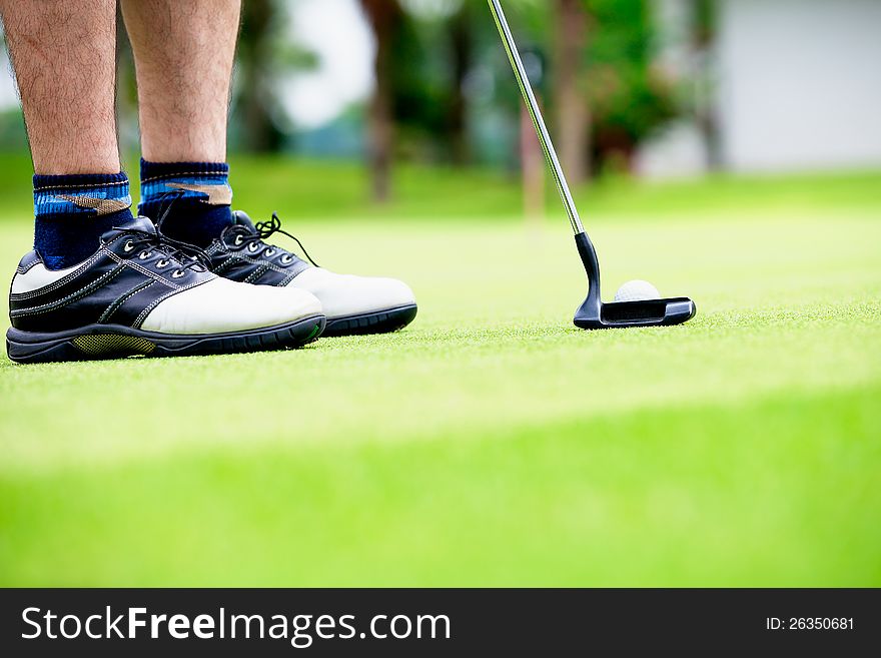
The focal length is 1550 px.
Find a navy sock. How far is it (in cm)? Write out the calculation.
Position in the image: (77, 214)
Edge pixels: (36, 249), (124, 173)
Span in pixels = √((124 − 36)² + (249 − 173)²) = 116 px
Real span ≈ 10.8 cm
Depth = focal length × real span ÷ span in pixels = 1550 × 10.8 ÷ 116 = 144.3 cm
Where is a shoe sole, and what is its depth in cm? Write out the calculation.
Position in the image: (153, 343)
Edge pixels: (6, 349), (321, 331)
Span in pixels = √((321 − 6)² + (349 − 331)²) = 316 px
Real span ≈ 29.5 cm
Depth = focal length × real span ÷ span in pixels = 1550 × 29.5 ÷ 316 = 144.7 cm
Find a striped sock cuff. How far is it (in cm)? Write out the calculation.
Position in the image: (81, 194)
Edge pixels: (34, 196), (129, 192)
Span in pixels = √((129 − 34)² + (196 − 192)²) = 95 px
Real span ≈ 8.8 cm
Depth = focal length × real span ÷ span in pixels = 1550 × 8.8 ÷ 95 = 143.6 cm
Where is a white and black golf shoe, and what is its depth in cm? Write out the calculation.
Position in the image: (147, 304)
Edge pixels: (9, 301), (321, 313)
Span in pixels = √((321 − 9)² + (313 − 301)²) = 312 px
Real span ≈ 29.2 cm
Depth = focal length × real span ÷ span in pixels = 1550 × 29.2 ÷ 312 = 145.1 cm
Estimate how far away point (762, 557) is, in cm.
90.2
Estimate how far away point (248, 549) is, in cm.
91.3
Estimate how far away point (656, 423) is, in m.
1.013
